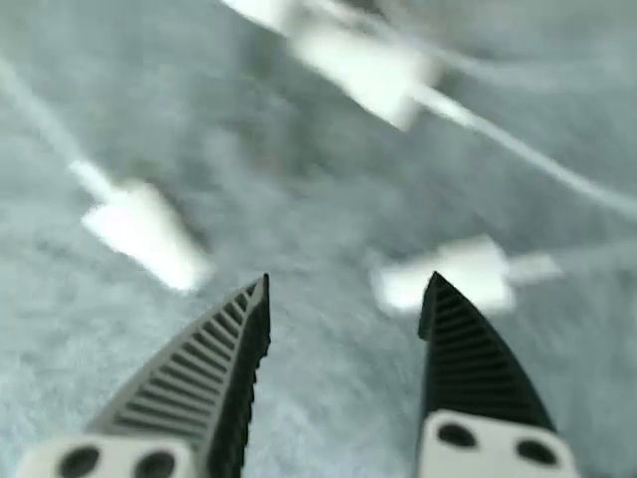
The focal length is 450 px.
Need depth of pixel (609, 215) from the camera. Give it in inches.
5.9in
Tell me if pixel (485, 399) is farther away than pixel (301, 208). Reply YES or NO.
NO
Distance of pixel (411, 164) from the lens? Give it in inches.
5.9in
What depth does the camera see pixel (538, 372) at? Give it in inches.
6.6in
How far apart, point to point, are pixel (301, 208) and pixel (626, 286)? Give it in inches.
4.6in
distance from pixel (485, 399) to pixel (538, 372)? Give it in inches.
3.9in
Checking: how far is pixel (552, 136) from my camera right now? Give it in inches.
5.7in
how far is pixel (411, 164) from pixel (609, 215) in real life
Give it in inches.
2.6in
